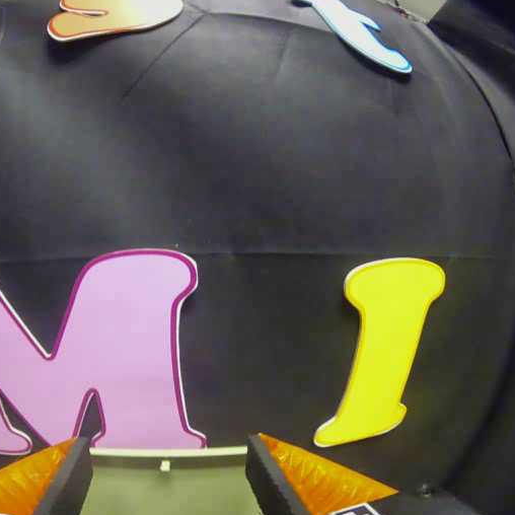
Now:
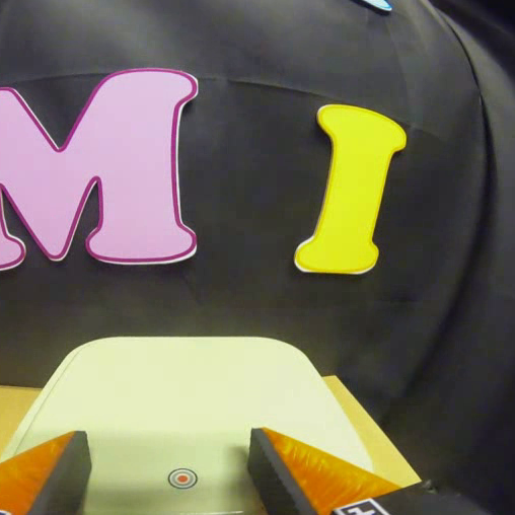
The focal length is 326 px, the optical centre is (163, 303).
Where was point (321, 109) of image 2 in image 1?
[349, 277]
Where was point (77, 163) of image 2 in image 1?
[70, 373]
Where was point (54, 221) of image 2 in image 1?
[56, 424]
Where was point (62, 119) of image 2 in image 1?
[46, 312]
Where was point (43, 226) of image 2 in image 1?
[45, 427]
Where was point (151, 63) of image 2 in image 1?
[139, 238]
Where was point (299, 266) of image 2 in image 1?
[319, 443]
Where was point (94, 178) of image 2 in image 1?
[91, 390]
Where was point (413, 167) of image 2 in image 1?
[449, 303]
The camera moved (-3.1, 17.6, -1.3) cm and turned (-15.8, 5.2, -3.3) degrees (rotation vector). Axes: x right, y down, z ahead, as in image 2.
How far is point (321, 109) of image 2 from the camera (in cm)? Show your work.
Same point in image 1: (349, 277)
Lens distortion: too large to triangulate
Depth ≈ 31.3 cm
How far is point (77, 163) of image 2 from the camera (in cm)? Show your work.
Same point in image 1: (70, 373)
Lens distortion: too large to triangulate
Depth ≈ 35.5 cm
